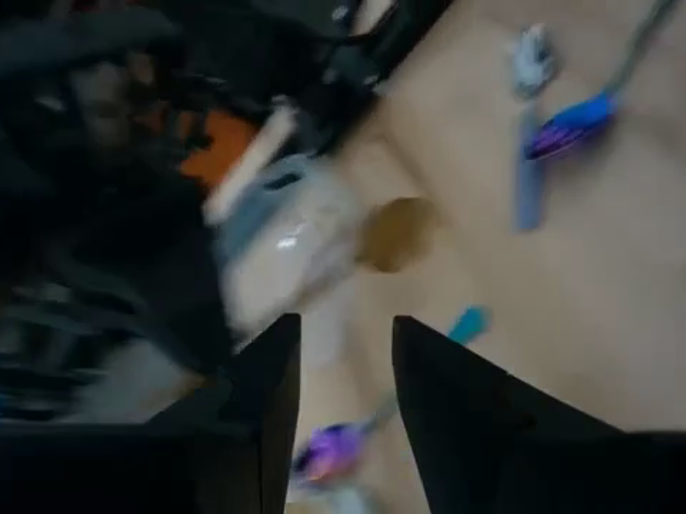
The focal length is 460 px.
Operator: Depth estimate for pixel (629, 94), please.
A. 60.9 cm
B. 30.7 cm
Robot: B
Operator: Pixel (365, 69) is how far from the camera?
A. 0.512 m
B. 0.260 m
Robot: A
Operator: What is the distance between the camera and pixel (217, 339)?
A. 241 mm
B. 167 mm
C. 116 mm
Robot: B
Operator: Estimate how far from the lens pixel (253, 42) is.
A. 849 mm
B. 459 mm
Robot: B
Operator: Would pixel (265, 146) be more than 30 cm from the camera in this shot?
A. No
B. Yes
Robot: B
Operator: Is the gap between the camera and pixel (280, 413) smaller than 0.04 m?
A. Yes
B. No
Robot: B
